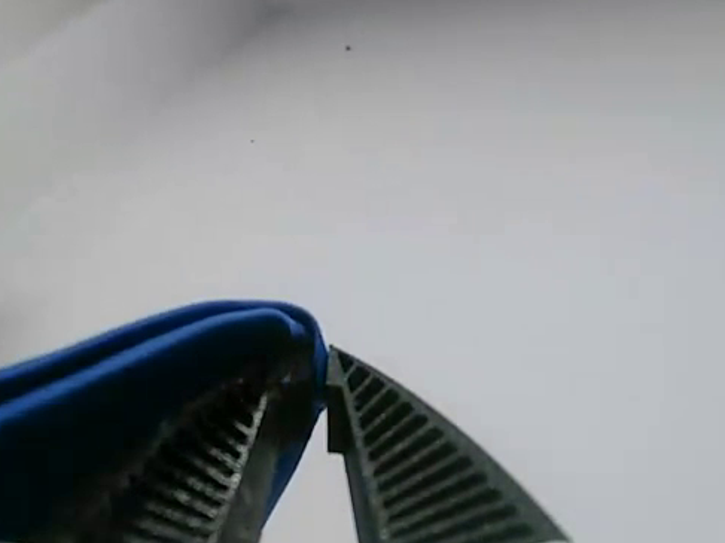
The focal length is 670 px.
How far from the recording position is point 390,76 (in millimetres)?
693

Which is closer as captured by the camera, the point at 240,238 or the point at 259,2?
the point at 240,238

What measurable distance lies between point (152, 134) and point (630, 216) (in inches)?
24.94

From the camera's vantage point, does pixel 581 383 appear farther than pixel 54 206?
No

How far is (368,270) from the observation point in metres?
0.473

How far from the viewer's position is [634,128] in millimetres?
470

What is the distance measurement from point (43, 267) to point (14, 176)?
190 millimetres

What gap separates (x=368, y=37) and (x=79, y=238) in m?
0.399

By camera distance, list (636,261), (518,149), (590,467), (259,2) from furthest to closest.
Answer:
(259,2), (518,149), (636,261), (590,467)

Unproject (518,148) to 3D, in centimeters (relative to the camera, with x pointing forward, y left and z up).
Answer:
(50.8, -11.8, 9.3)

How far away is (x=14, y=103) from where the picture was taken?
81.5 cm

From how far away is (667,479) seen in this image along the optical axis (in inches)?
11.40

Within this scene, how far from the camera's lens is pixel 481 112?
56.8 centimetres

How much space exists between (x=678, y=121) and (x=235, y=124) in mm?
481

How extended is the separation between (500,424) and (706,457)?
0.298ft

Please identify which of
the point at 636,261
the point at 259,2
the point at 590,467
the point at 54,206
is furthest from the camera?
the point at 259,2

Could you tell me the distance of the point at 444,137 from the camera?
1.846 ft

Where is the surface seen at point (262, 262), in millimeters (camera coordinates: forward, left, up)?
(535, 79, 7)

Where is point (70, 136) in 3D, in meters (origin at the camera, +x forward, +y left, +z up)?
(0.857, 0.373, 0.173)

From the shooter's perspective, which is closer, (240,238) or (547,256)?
(547,256)

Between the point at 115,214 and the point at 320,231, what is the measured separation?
0.297 m

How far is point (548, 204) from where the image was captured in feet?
1.468

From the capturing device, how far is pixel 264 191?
624mm
